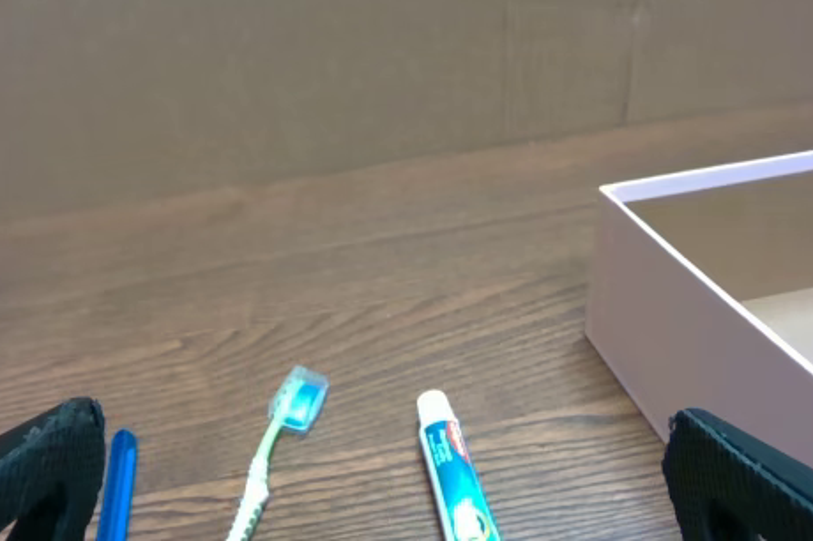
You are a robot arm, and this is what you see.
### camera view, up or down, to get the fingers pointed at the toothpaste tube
Down.

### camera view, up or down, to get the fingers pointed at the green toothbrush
Down.

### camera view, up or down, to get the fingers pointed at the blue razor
Down.

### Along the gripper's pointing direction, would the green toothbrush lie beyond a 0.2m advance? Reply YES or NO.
NO

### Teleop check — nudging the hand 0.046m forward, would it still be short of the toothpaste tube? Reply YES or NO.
YES

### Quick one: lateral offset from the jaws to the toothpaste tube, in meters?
From here, 0.030m to the right.

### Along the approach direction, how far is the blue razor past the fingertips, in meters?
Close to 0.125m.

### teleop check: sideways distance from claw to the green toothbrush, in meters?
Should be 0.063m to the left.

